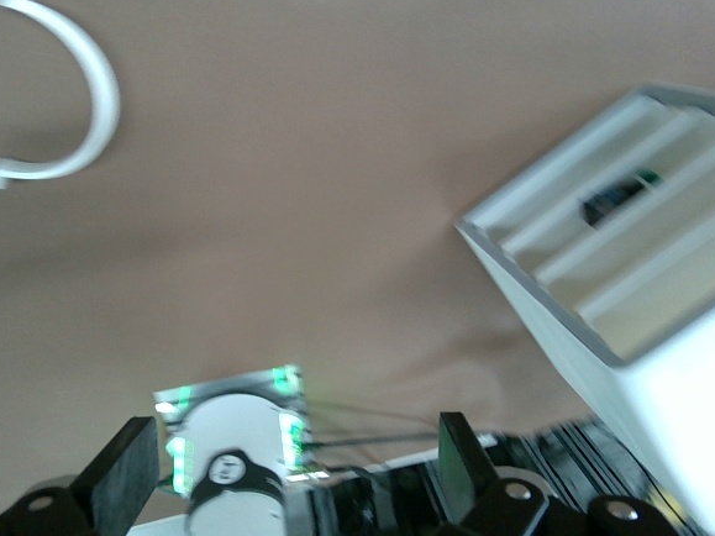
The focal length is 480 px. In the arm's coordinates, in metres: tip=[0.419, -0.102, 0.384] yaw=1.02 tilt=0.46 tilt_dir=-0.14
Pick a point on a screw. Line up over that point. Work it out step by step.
Screw: pixel (619, 510)
Where the gripper would land: (246, 126)
Error right in the image ≈ 0.056 m
Error up in the image ≈ 0.040 m, ignoring height (the point only appears below the landing spot because of the viewpoint)
Image right, in the arm's axes = (cos(yaw), sin(yaw)) = (cos(1.02), sin(1.02)) = (0.523, 0.852)
Image up, in the arm's axes = (-sin(yaw), cos(yaw)) = (-0.852, 0.523)
Move = error right × image right + error up × image up = 0.056 × (0.523, 0.852) + 0.040 × (-0.852, 0.523) = (-0.005, 0.069) m
Target = tip + move = (0.419, -0.102) + (-0.005, 0.069) = (0.414, -0.033) m
Distance to move = √((-0.005)² + 0.069²) = 0.069 m
Lined up already (within 0.02 m)? 0.069 ≥ 0.02, so no
